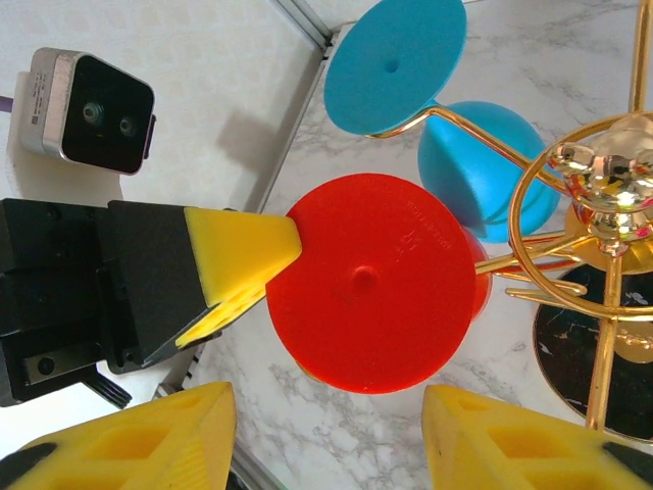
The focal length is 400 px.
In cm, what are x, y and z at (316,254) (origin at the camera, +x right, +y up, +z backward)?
(-0.3, -0.2, -14.2)

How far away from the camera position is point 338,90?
199mm

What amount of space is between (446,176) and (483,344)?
0.824 ft

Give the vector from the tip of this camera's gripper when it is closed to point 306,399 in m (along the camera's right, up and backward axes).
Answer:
(-0.026, -0.163, -0.435)

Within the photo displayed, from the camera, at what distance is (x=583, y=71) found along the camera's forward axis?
17.20 inches

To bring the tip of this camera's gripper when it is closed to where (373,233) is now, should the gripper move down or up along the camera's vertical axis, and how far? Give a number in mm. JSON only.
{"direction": "up", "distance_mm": 41}

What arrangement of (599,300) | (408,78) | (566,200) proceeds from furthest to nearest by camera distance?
(566,200), (599,300), (408,78)

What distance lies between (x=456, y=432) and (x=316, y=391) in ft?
1.573

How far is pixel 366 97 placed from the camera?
7.32 inches

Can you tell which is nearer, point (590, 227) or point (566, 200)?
point (590, 227)

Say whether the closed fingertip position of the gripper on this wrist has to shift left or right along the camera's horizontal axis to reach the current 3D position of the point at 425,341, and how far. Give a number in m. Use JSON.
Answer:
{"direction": "right", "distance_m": 0.030}

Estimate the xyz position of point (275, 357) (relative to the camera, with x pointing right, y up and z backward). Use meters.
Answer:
(-0.073, -0.159, -0.584)

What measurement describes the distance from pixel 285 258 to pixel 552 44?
1.625 feet

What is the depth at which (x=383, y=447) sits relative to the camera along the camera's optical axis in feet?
1.460

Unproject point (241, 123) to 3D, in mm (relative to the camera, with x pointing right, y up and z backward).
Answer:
(-154, 228, -728)

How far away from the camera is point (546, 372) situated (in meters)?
0.354

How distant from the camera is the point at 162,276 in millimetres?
138

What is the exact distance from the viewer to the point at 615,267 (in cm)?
12.1

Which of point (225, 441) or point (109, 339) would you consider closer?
point (225, 441)

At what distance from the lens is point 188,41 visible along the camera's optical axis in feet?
2.050

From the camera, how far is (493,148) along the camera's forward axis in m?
0.152

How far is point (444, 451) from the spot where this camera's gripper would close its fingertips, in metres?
0.027

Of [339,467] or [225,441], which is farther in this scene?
[339,467]

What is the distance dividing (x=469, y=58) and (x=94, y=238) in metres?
0.537

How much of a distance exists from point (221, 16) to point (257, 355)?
1.800 ft

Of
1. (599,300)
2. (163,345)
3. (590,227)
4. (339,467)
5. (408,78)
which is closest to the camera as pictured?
(590,227)

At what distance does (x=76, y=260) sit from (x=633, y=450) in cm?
16.6
